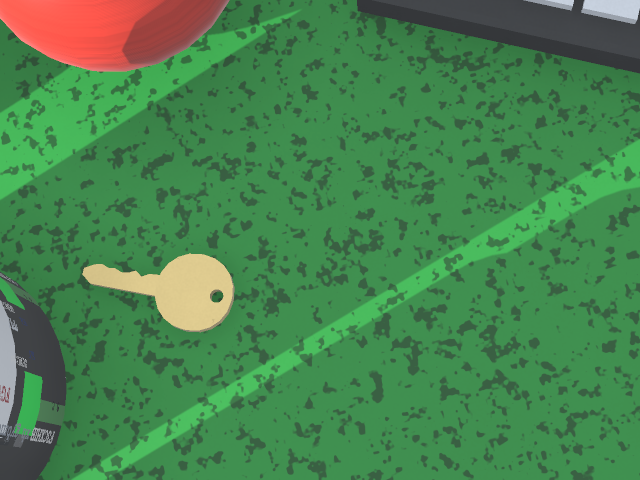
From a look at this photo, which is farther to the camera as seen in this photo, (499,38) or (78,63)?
(499,38)

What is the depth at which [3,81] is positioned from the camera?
344 mm

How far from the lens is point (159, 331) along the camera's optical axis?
0.322m

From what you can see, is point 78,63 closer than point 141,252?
Yes

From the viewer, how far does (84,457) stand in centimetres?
31.5

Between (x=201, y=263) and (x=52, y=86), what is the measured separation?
77mm

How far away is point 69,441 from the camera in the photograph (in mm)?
317

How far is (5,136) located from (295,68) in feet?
0.306

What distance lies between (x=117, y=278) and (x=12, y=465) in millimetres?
65

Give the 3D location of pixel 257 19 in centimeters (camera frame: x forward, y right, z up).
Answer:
(34.4, -2.0, 7.0)

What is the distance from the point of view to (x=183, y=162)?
33.4 centimetres

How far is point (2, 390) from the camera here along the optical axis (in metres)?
0.262

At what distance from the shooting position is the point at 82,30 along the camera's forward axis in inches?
11.45

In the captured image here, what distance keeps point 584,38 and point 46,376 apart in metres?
0.183

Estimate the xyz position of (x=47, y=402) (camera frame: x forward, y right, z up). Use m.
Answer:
(0.297, -0.075, -0.044)

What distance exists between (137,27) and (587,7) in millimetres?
131

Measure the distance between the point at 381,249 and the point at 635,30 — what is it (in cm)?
9.9

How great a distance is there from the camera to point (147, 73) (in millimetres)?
342

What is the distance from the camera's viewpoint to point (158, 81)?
0.341m

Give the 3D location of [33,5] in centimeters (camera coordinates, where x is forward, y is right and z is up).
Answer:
(28.8, -7.6, 6.2)
